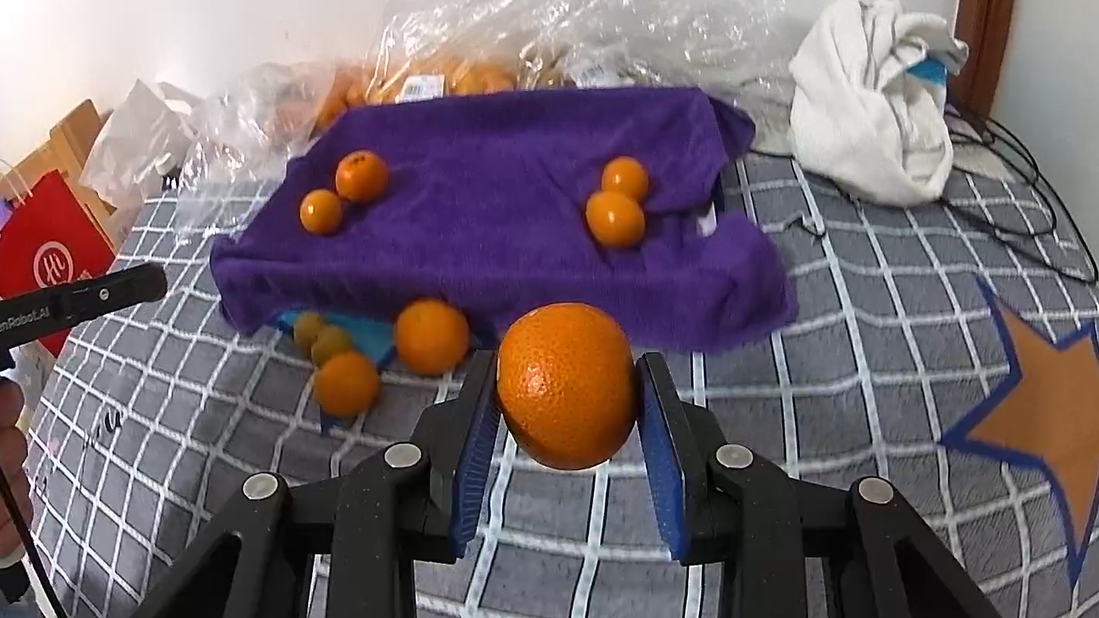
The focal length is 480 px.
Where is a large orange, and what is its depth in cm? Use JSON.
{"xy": [565, 361], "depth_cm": 10.3}
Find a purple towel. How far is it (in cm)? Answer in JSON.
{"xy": [479, 221], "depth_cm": 32.0}
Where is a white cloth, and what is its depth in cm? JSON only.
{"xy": [868, 122], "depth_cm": 26.0}
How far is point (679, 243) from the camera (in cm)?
27.6
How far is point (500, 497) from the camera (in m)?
0.19
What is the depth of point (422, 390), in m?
0.24
